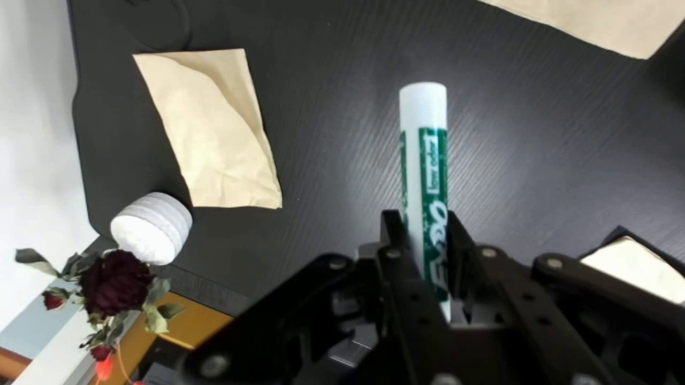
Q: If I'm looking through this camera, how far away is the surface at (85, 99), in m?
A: Approximately 0.40 m.
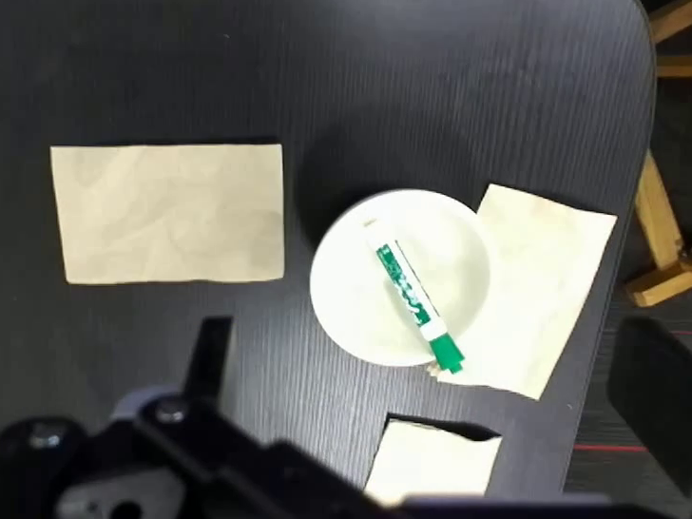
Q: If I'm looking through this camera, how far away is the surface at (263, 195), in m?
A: Approximately 0.51 m.
